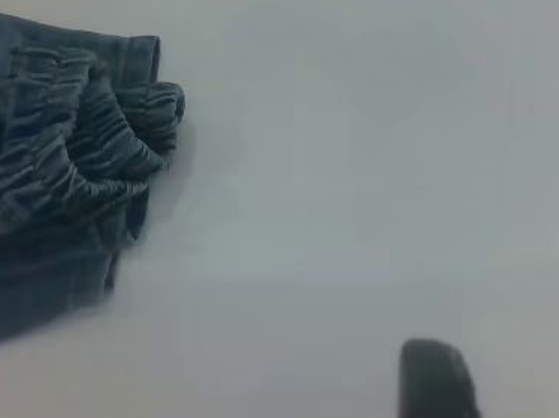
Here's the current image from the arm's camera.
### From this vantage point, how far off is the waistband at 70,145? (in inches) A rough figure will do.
19 inches.

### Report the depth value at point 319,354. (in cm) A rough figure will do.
48 centimeters.

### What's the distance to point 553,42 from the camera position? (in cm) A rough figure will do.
62 centimeters.

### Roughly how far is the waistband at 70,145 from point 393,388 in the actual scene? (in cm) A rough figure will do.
21 centimeters.

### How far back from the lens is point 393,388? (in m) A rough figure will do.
0.47 meters.

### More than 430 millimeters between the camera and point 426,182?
Yep.

